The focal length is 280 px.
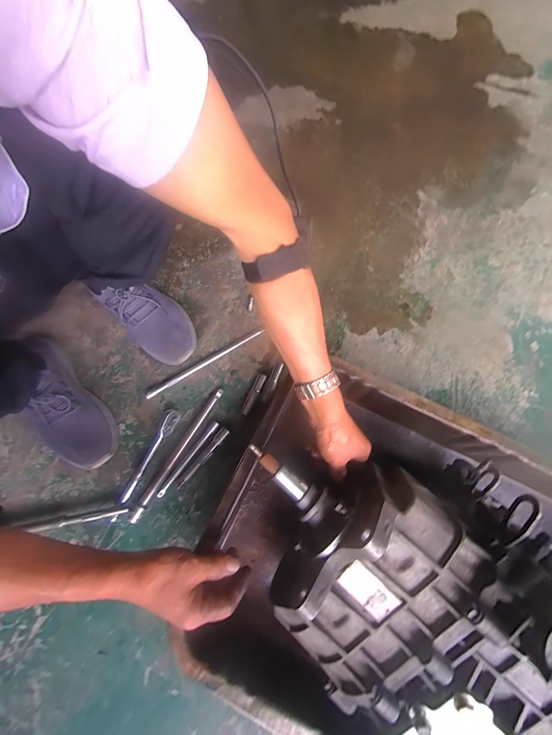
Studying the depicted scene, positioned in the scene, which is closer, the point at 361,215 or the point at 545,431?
the point at 545,431

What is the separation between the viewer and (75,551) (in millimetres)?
302

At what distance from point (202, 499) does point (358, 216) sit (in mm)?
676

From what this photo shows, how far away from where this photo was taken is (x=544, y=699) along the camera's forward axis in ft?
0.872

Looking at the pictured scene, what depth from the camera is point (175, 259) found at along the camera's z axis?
59.7cm

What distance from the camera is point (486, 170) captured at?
69.2cm

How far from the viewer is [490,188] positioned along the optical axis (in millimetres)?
668

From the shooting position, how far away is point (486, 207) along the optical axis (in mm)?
650

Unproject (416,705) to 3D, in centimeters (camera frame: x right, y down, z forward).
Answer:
(13.7, 32.9, 27.4)

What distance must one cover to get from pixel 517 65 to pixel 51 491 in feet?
5.020

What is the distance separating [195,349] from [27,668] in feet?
1.748

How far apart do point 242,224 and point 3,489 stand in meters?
0.580

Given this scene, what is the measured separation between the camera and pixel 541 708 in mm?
264

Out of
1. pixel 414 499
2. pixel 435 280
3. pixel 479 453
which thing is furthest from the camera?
pixel 435 280

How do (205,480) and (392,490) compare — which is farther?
(205,480)

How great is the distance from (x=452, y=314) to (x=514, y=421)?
23.0 centimetres

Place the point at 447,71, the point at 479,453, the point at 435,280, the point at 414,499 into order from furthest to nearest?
the point at 447,71 > the point at 435,280 > the point at 479,453 > the point at 414,499

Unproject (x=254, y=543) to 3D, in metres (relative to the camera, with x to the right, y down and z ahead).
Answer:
(-0.035, 0.284, 0.453)

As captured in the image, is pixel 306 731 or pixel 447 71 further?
pixel 447 71

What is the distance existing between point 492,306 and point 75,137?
710 mm

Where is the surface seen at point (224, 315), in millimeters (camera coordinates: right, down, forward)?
(-104, -105, 571)

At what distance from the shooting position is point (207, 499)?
0.481 m

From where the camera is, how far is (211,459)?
495 millimetres
